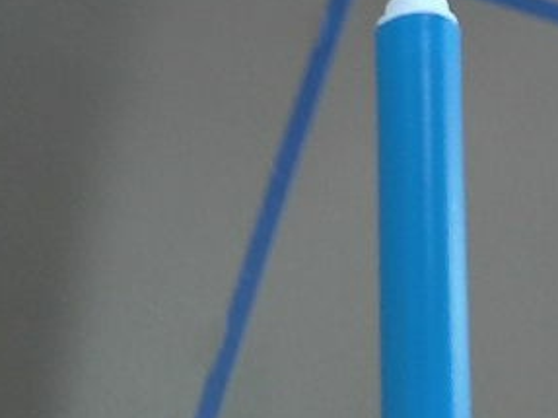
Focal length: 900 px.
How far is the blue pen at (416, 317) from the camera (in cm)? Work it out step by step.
Real size ≈ 1.4 cm
Opposite edges: (379, 319), (467, 316)
Size in the image = √((467 − 379)² + (319 − 316)²) = 88 px
Distance from the camera = focal length × real size ÷ size in the image = 900 × 1.4 ÷ 88 = 14.3 cm
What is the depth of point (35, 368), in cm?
40.4
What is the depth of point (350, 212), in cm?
41.6
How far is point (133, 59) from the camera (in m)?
0.399
